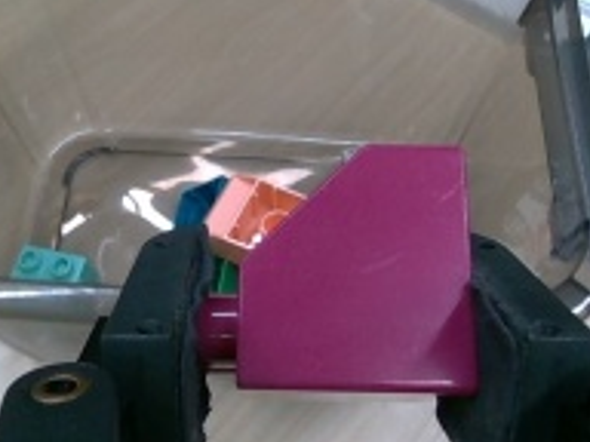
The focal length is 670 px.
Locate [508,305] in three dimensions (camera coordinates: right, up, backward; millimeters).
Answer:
(26, -10, -81)

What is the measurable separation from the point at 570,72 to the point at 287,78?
0.453ft

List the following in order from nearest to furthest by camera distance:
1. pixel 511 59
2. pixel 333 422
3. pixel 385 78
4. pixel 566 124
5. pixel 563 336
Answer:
pixel 563 336 → pixel 566 124 → pixel 511 59 → pixel 333 422 → pixel 385 78

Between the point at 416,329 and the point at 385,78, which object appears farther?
the point at 385,78

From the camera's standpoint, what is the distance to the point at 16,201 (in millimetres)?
319

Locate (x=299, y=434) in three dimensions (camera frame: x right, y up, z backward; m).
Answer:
(0.002, -0.092, -0.283)

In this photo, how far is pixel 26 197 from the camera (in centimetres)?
32.7

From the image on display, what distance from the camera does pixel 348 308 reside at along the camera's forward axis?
89mm

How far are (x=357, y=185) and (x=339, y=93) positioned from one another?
244 millimetres

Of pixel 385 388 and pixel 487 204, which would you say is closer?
pixel 385 388

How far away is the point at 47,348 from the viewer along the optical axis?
261mm

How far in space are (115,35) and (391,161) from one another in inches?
9.23

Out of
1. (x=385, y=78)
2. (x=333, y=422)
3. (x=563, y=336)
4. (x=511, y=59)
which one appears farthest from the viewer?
(x=385, y=78)

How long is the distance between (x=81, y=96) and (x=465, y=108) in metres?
0.185

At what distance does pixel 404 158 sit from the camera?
0.097 metres

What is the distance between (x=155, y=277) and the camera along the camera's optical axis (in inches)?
3.36

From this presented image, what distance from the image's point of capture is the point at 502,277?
0.091 meters

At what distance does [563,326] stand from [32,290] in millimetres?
138

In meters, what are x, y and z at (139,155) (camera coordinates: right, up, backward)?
(-0.081, 0.034, -0.344)

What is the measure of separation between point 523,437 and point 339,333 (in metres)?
0.025

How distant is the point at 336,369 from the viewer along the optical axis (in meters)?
0.085

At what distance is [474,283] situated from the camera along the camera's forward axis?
0.090 meters

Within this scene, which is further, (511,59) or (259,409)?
(259,409)
